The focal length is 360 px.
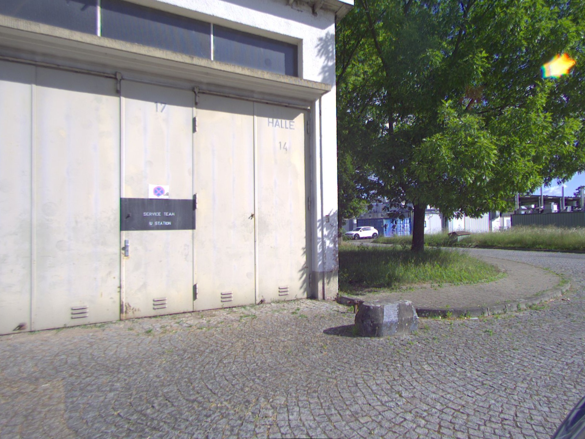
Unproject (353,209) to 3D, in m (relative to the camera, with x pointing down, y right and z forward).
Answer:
(-0.67, 4.37, 25.81)

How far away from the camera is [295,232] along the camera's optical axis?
687 cm

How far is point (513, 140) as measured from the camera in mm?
7664

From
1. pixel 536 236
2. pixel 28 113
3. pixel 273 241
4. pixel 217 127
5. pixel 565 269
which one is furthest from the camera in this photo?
pixel 536 236

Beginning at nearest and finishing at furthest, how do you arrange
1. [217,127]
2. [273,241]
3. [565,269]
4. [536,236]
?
[217,127], [273,241], [565,269], [536,236]

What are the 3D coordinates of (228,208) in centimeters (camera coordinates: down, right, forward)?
(-19, -110, 629)

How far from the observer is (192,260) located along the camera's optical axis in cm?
600

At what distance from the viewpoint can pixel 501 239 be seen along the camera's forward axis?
2664 centimetres

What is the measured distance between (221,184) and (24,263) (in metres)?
2.93

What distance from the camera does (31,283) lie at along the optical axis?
5.06 metres

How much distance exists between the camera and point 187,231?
19.7ft

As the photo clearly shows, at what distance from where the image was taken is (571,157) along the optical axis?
10572 mm

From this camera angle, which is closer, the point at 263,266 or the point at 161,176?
the point at 161,176

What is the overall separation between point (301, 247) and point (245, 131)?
2.28 metres

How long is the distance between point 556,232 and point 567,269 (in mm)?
14429

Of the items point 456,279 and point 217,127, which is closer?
point 217,127

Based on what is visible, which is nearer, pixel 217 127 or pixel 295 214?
pixel 217 127

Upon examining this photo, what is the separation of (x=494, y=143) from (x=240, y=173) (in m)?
5.30

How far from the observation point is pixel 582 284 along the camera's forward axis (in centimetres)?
938

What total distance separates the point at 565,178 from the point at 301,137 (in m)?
8.54

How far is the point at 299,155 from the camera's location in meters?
6.93

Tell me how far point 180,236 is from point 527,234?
2692 centimetres

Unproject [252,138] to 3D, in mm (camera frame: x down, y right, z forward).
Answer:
(-1400, -721, 6493)
